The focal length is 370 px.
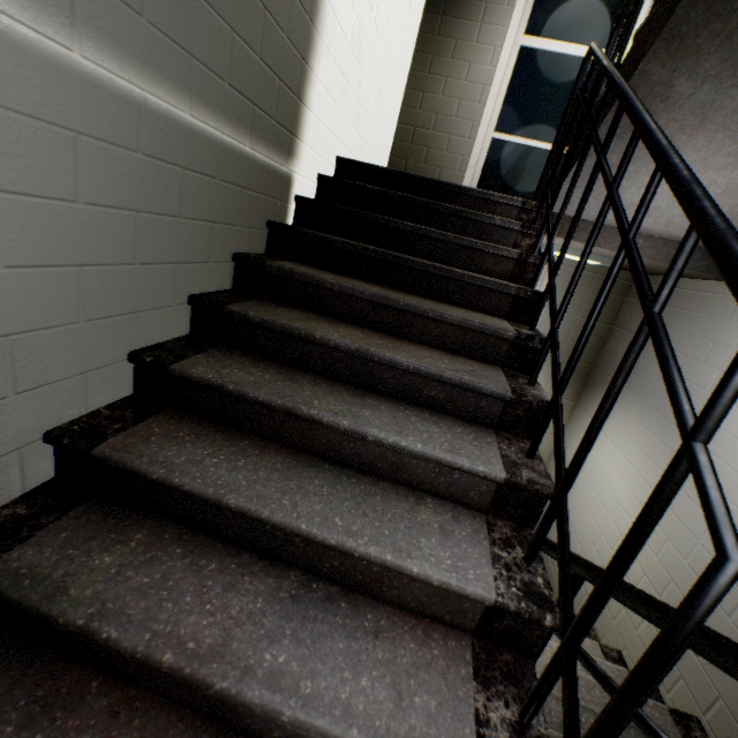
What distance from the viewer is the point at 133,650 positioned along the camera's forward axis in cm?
79

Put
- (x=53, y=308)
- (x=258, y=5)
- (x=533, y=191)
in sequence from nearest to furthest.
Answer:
1. (x=53, y=308)
2. (x=258, y=5)
3. (x=533, y=191)

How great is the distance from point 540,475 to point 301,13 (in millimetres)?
2246

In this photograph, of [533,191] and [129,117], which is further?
[533,191]

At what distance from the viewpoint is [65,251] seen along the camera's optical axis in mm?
988

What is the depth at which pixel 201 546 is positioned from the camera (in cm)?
106

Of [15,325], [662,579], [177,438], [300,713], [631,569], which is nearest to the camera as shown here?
[300,713]

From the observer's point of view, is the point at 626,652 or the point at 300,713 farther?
the point at 626,652

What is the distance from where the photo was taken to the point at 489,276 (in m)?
2.14

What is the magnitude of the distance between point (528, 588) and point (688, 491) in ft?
7.74

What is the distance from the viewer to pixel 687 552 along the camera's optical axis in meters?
2.39

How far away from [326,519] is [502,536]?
21.6 inches

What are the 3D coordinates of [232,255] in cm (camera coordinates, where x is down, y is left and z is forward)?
(-54, 65, 176)

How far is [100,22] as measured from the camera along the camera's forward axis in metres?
0.91

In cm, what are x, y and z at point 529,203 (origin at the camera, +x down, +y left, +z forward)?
(-111, -108, 249)

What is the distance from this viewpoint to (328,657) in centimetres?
87

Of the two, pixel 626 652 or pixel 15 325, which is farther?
pixel 626 652

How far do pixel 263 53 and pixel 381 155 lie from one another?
256 centimetres

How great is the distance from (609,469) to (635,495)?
0.47 meters

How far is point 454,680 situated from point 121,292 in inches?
57.4

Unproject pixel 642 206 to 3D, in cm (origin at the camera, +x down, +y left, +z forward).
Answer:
(-45, -75, 101)

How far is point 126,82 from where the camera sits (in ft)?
3.32

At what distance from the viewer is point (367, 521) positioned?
1.06 metres
